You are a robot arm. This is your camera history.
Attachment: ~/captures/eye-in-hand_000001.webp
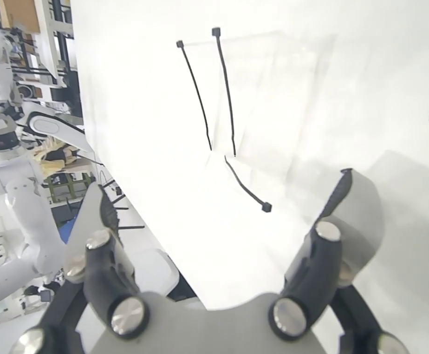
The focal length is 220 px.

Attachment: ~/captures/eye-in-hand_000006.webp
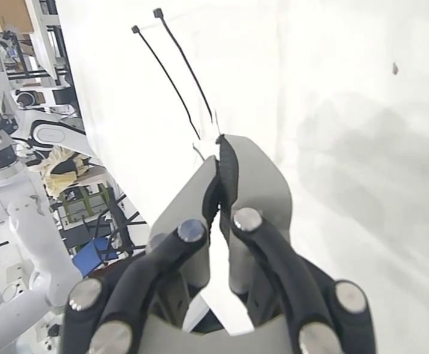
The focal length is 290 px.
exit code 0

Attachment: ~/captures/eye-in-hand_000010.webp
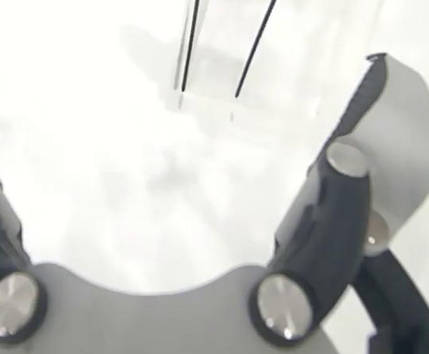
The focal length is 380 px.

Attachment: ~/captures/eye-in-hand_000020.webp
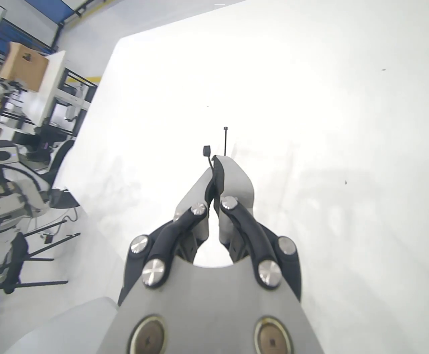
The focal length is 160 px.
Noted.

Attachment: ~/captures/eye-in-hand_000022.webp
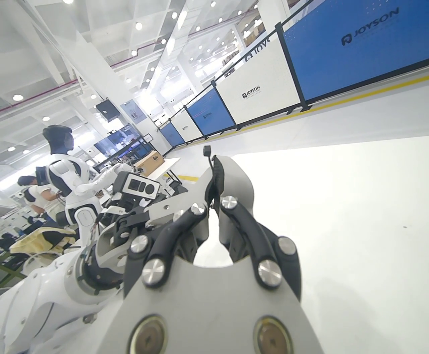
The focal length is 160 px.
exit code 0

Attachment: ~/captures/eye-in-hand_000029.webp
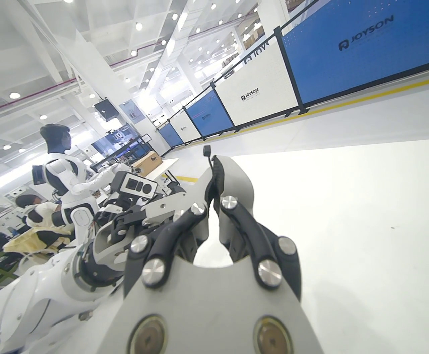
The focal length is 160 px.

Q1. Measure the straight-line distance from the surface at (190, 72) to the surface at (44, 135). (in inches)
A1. 202.7 inches

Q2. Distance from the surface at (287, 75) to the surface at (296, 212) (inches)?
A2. 92.2 inches

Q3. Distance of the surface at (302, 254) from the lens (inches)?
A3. 10.1 inches

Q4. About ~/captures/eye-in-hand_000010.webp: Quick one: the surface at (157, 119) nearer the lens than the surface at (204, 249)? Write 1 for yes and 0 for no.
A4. 1

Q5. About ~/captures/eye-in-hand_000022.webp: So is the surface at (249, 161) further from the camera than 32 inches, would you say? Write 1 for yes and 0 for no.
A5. 0

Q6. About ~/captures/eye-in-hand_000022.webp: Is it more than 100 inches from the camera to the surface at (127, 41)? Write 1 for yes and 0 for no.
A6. 1

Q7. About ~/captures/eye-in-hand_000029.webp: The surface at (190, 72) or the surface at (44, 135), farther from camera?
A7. The surface at (190, 72)

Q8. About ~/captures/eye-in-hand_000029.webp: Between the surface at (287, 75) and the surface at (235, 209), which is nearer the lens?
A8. The surface at (235, 209)

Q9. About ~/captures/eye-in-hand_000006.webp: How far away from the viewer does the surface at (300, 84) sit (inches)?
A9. 5.4 inches

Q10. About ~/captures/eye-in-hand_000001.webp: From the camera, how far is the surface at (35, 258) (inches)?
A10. 24.6 inches

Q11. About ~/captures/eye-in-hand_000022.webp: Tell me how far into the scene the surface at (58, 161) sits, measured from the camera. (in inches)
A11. 48.6 inches

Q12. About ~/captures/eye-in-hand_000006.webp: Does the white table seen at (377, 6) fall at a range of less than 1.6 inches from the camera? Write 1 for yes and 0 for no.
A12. 0

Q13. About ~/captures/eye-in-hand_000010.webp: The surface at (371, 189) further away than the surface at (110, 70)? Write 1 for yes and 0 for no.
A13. 0

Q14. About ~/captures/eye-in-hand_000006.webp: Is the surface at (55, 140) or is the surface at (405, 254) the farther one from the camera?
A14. The surface at (55, 140)

